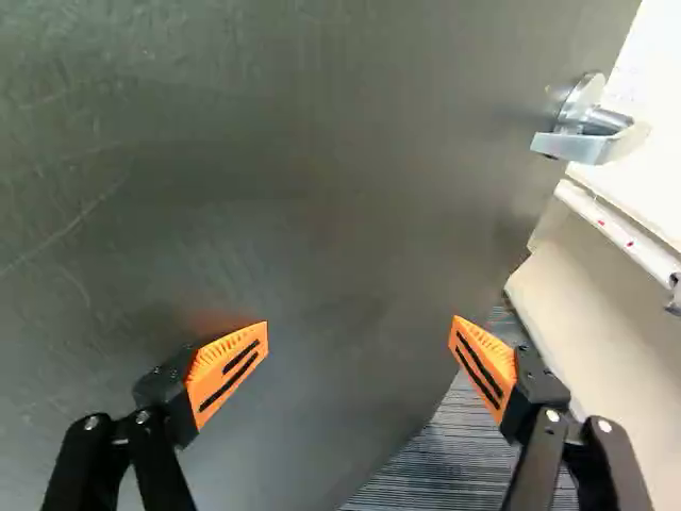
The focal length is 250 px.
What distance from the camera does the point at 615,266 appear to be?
85.9cm

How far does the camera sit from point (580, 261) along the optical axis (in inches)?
39.53

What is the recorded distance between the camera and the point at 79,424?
0.310 ft

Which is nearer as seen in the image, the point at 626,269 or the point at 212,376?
the point at 212,376

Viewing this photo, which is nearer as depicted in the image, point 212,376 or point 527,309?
point 212,376

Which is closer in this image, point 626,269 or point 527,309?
point 626,269

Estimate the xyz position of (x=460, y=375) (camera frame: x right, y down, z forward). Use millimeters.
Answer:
(464, 459, 1060)

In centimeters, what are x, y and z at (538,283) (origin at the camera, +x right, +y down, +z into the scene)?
(91.8, 8.3, 121.9)

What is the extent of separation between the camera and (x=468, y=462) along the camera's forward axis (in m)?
0.830

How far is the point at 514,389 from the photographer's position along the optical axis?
0.112 m

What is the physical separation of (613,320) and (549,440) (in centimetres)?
112.7

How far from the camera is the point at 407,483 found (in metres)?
0.788

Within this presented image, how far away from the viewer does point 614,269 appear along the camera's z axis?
86.2cm

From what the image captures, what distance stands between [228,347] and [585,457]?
0.173 metres

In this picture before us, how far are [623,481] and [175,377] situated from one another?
0.177 m

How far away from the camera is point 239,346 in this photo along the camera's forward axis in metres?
0.154

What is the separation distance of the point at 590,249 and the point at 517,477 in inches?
49.45

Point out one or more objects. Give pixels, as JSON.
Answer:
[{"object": "handle", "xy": [569, 146]}]
